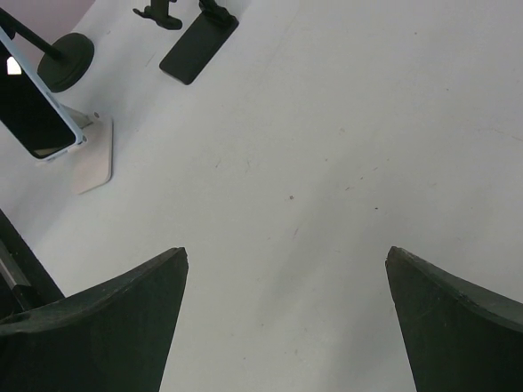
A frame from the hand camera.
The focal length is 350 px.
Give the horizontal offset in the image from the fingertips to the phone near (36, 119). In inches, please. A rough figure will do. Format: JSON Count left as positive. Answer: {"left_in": 12}
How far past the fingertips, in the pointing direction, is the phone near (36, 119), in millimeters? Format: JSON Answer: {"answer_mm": 259}
